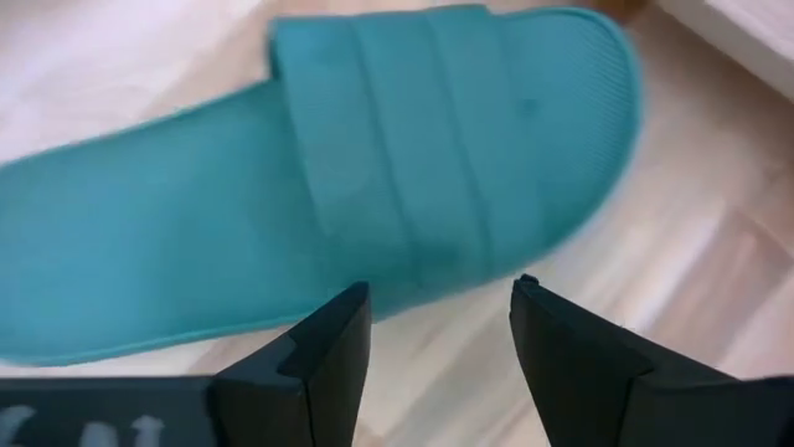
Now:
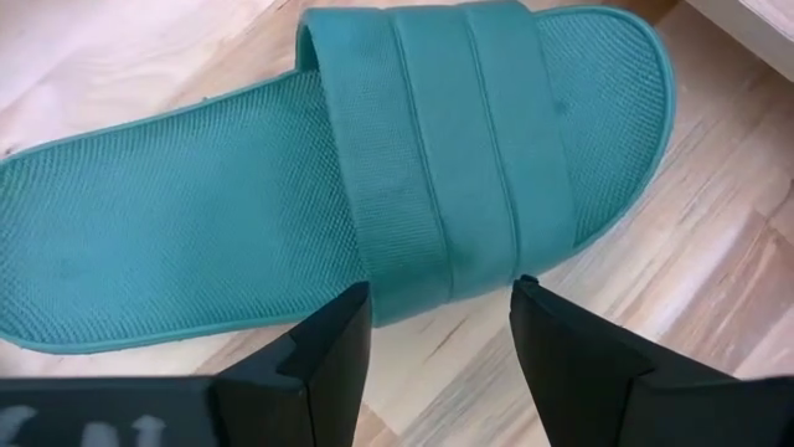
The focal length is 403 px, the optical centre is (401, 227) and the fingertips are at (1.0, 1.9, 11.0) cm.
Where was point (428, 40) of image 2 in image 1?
[392, 43]
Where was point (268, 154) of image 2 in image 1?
[243, 162]
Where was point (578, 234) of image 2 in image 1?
[550, 232]
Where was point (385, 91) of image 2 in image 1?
[347, 96]
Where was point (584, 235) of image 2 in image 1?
[556, 233]
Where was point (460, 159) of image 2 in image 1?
[425, 160]
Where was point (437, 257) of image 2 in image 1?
[405, 257]
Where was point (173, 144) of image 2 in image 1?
[147, 155]
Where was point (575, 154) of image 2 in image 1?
[544, 152]
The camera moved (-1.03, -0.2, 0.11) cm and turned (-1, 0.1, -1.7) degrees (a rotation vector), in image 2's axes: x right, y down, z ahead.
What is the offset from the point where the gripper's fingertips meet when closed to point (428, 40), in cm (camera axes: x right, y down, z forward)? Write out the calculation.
In image 1: (392, 43)
Lens distortion: small
With the camera's turn undone = (392, 43) rotated by (1, -0.1, 1.7) degrees = (397, 34)
Shift in x = 397 - 428 = -31 px
Pixels from centre = 397 - 401 = -4 px
Depth = (focal length · move right - pixels from centre · move ahead) / shift = (403 · (-1.03) - (-4) · 0.11) / (-31) = (-415.09 - (-0.44)) / (-31) = -414.65 / (-31) = 13.4 cm
Right of the camera = (x - centre x) · depth / focal length = (428 - 401) · 13.4 / 403 = 0.9 cm
Down from the camera = (y - centre y) · depth / focal length = (40 - 227) · 13.4 / 403 = -6.2 cm
From the fingertips = (right, down, depth) - fingertips = (0.9, -6.2, 13.4) - (1.0, 1.9, 11.0) = (-0.1, -8.1, 2.4) cm
Between the fingers? no
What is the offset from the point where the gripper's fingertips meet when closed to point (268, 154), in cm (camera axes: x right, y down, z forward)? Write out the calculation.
In image 1: (243, 162)
Lens distortion: small
With the camera's turn undone = (243, 162) rotated by (1, -0.1, 1.7) degrees = (244, 150)
Shift in x = 244 - 268 = -24 px
Pixels from centre = 244 - 401 = -157 px
Depth = (focal length · move right - pixels from centre · move ahead) / shift = (403 · (-1.03) - (-157) · 0.11) / (-24) = (-415.09 - (-17.27)) / (-24) = -397.82 / (-24) = 16.6 cm
Right of the camera = (x - centre x) · depth / focal length = (268 - 401) · 16.6 / 403 = -5.5 cm
Down from the camera = (y - centre y) · depth / focal length = (154 - 227) · 16.6 / 403 = -3.0 cm
From the fingertips = (right, down, depth) - fingertips = (-5.5, -3.0, 16.6) - (1.0, 1.9, 11.0) = (-6.5, -4.9, 5.6) cm
Between the fingers? no
